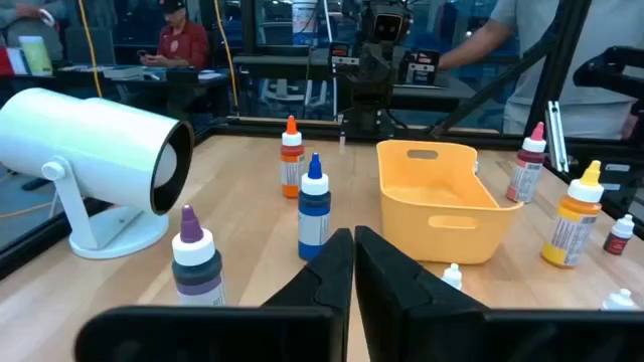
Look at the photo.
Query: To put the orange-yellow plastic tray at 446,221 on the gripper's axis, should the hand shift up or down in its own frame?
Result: Down
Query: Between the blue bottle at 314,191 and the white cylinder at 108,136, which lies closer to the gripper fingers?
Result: The blue bottle
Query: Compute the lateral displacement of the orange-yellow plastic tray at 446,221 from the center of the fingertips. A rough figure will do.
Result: Right: 12 cm
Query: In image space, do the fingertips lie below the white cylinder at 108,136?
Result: Yes
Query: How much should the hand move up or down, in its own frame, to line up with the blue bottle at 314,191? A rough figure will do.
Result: Down: 6 cm
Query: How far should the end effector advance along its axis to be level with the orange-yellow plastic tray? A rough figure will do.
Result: Approximately 21 cm
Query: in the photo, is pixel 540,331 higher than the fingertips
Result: No
